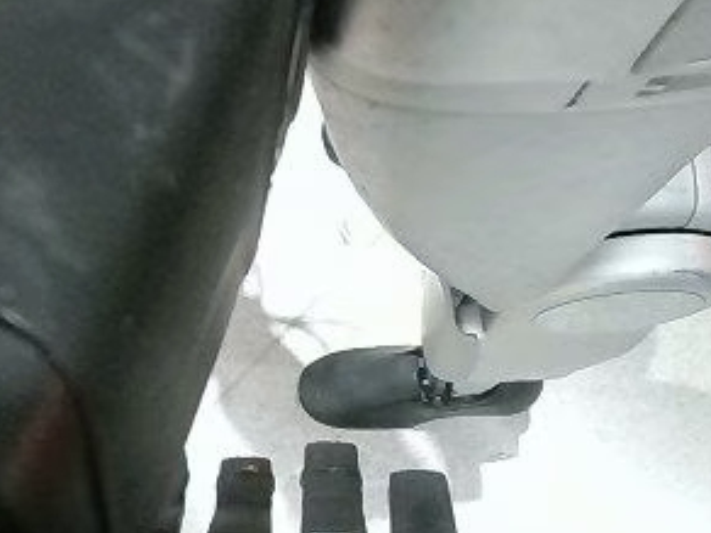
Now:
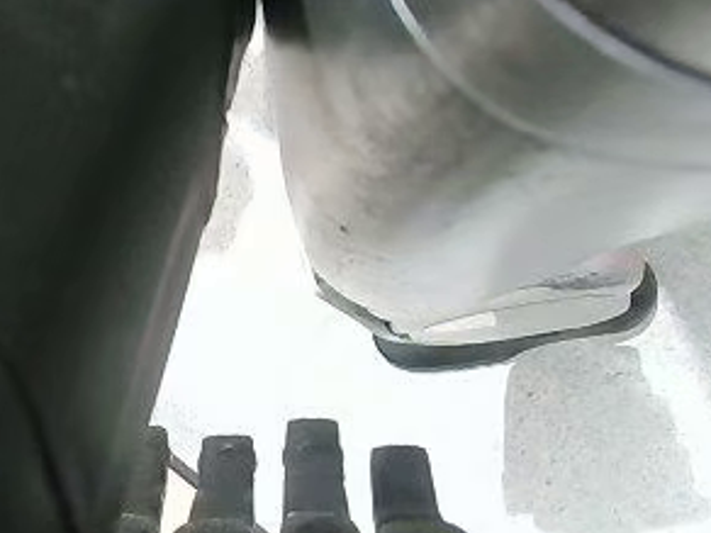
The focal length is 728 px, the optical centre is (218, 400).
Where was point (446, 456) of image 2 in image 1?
hidden
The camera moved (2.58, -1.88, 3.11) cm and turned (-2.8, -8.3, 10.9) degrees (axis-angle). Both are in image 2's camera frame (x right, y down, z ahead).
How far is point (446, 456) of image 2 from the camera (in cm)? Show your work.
Match in image 1: hidden, so can't triangulate
Depth ≈ 59.3 cm
